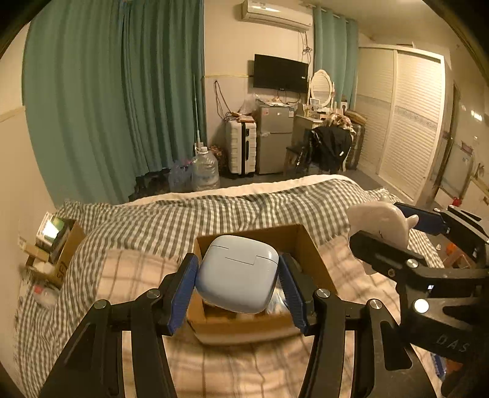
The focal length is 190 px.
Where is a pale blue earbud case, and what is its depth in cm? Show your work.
Position in the image: (237, 272)
Edge pixels: (200, 263), (275, 284)
Span in pixels = √((275 − 200)² + (284 − 263)²) = 78 px
True span ≈ 4.6 cm
Distance = focal length × true span ÷ span in pixels = 190 × 4.6 ÷ 78 = 11.2 cm
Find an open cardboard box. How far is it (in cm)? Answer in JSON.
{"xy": [309, 245], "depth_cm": 33.2}
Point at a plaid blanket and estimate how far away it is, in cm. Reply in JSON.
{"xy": [128, 269], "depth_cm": 30.8}
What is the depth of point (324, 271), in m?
0.27
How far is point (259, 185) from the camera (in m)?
0.79
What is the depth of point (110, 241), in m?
0.35
